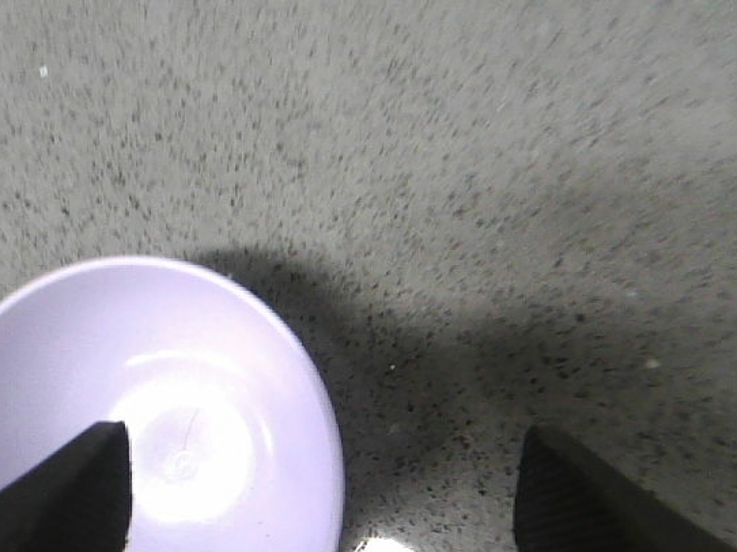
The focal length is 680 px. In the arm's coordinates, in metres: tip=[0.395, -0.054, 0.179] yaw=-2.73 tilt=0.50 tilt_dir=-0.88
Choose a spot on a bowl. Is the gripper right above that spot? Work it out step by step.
Bowl: at (158, 346)
Going straight down, the gripper lands at: (376, 431)
Gap right in the picture ~ -0.075 m
Gap up in the picture ~ 0.028 m
Picture right, in the arm's axes = (cos(yaw), sin(yaw)) = (cos(-2.73), sin(-2.73)) = (-0.916, -0.400)
Picture up, in the arm's axes = (-sin(yaw), cos(yaw)) = (0.400, -0.916)
Move = gap right * picture right + gap up * picture up = -0.075 * (-0.916, -0.400) + 0.028 * (0.400, -0.916) = (0.080, 0.004) m
Target = tip + move = (0.395, -0.054) + (0.080, 0.004) = (0.475, -0.050) m
Distance to move = sqrt(0.080**2 + 0.004**2) = 0.080 m
Lined up (within 0.02 m)? 0.080 >= 0.02, so no
